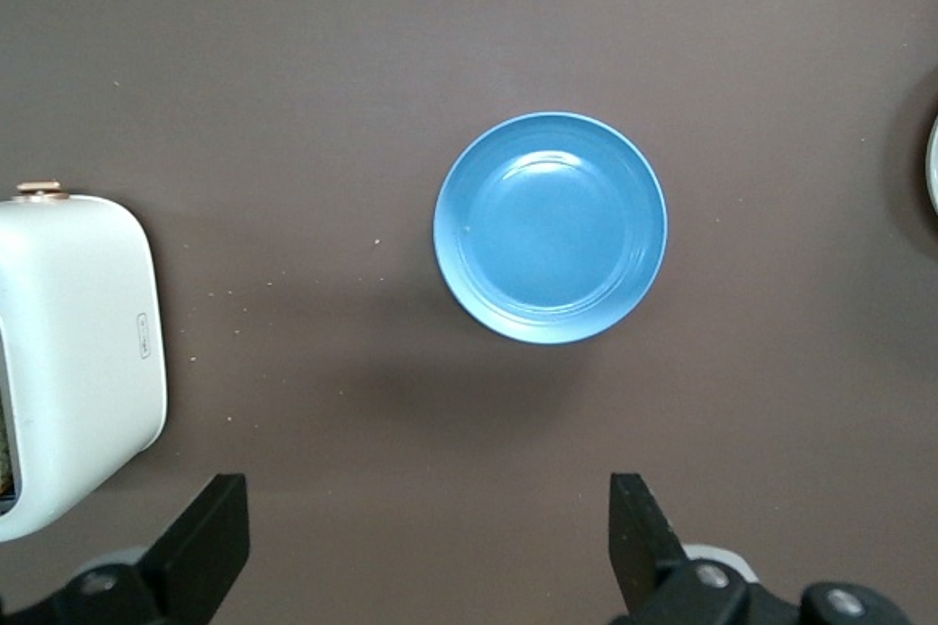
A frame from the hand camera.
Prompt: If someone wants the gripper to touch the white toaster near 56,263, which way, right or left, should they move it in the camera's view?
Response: left

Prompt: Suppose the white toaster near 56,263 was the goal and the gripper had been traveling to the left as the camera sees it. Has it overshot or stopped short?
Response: stopped short

